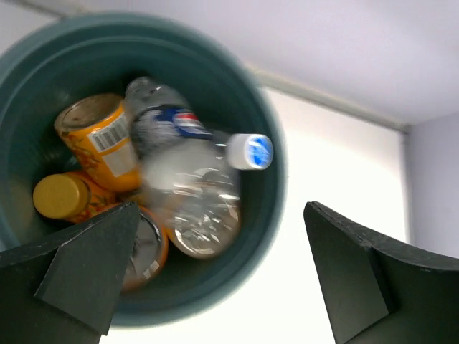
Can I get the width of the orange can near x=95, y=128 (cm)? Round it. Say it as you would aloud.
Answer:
Five centimetres
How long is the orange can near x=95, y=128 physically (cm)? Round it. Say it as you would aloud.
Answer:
Eight centimetres
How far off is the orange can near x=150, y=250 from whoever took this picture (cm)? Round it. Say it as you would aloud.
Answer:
Twenty-one centimetres
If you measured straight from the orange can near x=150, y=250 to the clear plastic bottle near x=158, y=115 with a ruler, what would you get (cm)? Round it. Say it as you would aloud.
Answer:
Eleven centimetres
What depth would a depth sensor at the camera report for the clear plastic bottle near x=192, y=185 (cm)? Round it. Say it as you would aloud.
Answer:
Twenty-four centimetres
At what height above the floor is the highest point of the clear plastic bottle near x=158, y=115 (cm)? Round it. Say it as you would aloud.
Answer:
Twenty-two centimetres
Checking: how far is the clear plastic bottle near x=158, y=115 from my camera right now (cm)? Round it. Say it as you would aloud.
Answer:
Twenty-four centimetres
